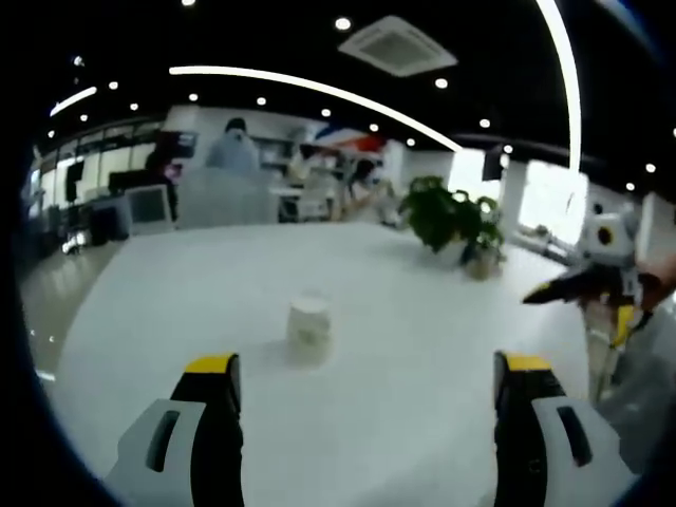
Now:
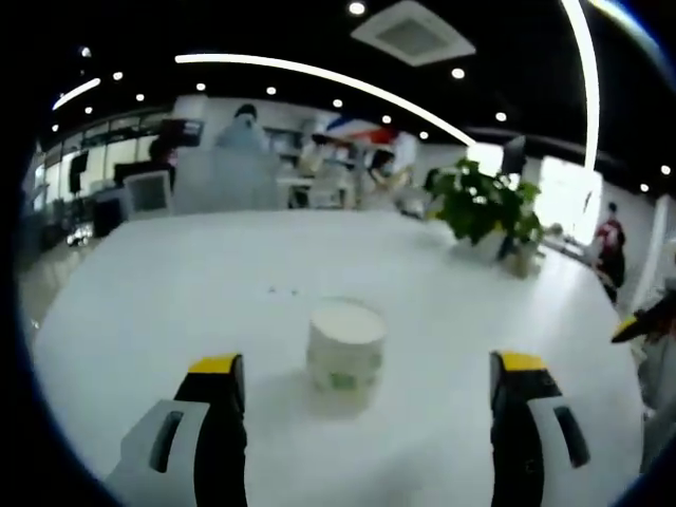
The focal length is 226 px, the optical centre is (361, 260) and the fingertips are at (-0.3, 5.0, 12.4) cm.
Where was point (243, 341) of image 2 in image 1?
[238, 341]
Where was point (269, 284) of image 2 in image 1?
[260, 291]
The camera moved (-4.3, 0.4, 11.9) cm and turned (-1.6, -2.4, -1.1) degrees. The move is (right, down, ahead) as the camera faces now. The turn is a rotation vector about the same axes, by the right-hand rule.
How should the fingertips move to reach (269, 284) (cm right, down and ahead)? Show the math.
In image 1: (260, 291)
Lens distortion: small
Without the rotation = (260, 291) rotated by (1.6, 2.4, 1.1) degrees = (271, 282)
Parallax in x = 271 - 269 = 2 px, too small to triangulate
Depth ≈ 32.4 cm
Right of the camera ≈ -14.0 cm
Down from the camera ≈ 3.7 cm
From the fingertips = (right, down, depth) - fingertips = (-14.0, 3.7, 32.4) - (-0.3, 5.0, 12.4) = (-13.7, -1.3, 20.0) cm
If I closed now, would that point be between the fingertips? no
